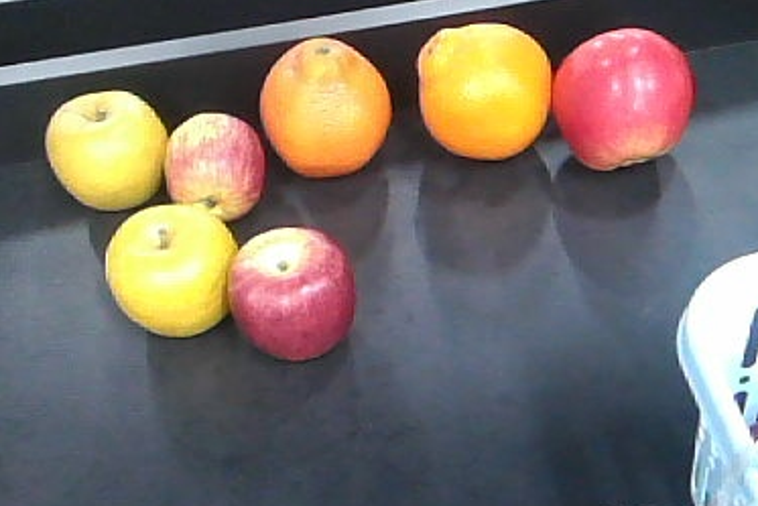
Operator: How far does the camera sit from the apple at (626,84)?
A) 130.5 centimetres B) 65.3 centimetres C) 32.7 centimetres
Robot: B
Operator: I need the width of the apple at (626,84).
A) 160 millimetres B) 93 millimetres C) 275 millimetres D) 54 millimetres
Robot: B
